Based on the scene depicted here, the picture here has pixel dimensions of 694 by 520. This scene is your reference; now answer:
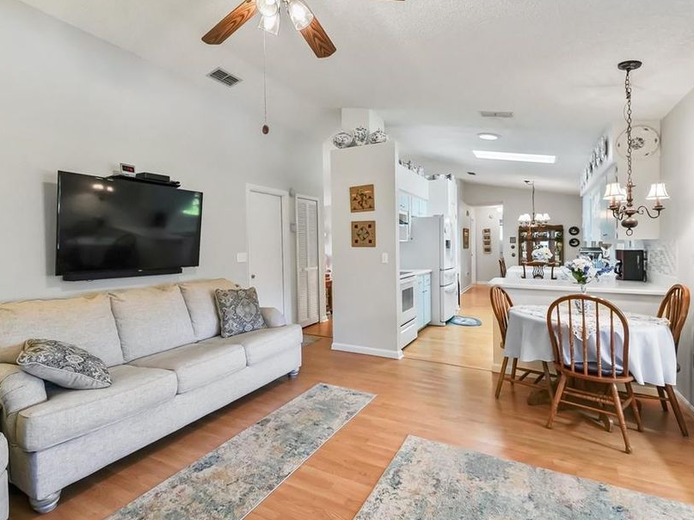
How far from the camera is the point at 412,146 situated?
245 inches

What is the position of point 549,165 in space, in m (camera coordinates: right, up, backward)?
(3.30, 1.55, -6.36)

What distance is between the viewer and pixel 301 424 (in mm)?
2733

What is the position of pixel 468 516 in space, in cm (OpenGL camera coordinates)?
(57, -121, -183)

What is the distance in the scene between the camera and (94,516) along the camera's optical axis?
1.79m

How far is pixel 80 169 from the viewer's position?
9.54 feet

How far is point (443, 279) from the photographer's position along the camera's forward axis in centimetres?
593

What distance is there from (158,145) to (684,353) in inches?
187

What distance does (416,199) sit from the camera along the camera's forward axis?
5893 millimetres

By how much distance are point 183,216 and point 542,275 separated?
394cm

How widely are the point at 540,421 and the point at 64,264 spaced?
3651 millimetres

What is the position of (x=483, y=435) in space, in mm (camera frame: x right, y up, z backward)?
(912, -1180, -2602)

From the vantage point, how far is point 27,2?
2557 millimetres

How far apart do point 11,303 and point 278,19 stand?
2429 millimetres

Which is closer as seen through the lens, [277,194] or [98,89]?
[98,89]

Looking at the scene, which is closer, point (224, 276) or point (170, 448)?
point (170, 448)

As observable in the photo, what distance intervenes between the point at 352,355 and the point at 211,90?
11.1 feet

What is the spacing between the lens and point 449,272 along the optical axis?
6.23 m

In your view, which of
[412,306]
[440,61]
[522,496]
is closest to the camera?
[522,496]

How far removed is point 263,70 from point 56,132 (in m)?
1.92

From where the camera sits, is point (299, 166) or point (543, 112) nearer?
point (543, 112)

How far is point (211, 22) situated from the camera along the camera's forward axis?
289 cm

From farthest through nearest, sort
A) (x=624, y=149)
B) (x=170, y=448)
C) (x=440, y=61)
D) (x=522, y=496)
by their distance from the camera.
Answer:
(x=624, y=149), (x=440, y=61), (x=170, y=448), (x=522, y=496)
